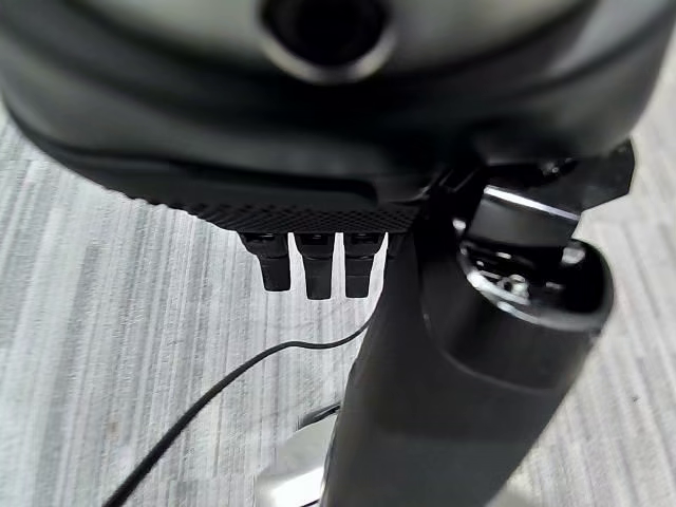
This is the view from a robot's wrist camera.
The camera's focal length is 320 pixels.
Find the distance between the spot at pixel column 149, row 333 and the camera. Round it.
about 0.65m
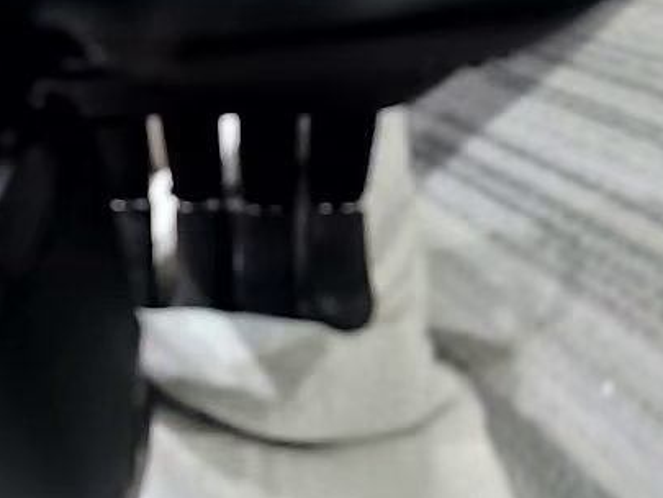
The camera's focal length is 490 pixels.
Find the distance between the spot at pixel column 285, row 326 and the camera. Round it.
about 0.12m
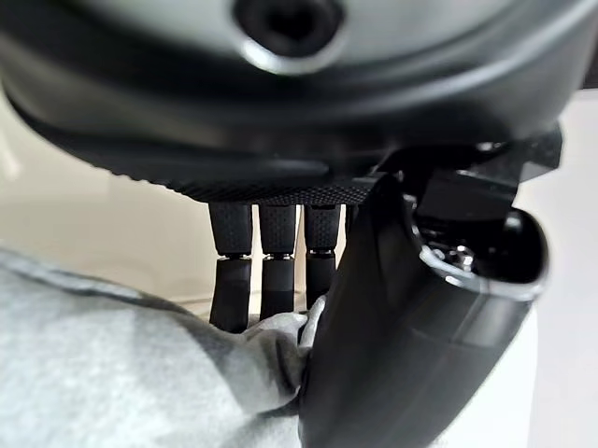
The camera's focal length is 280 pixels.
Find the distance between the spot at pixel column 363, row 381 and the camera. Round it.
about 0.07m
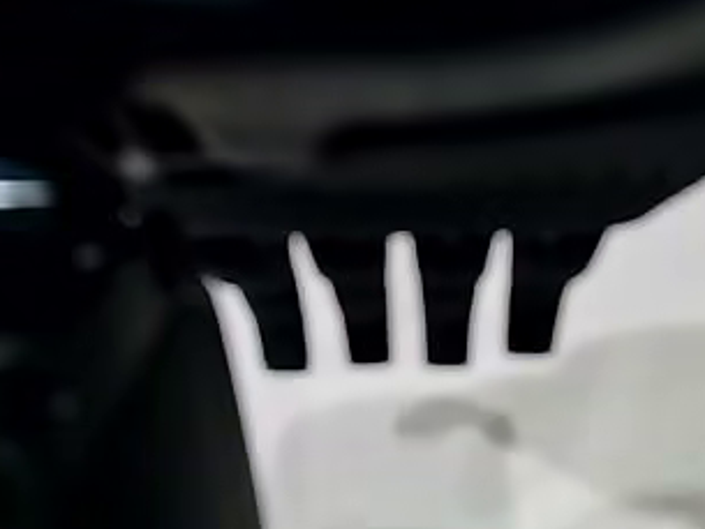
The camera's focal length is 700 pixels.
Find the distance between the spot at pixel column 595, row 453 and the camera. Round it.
about 0.20m
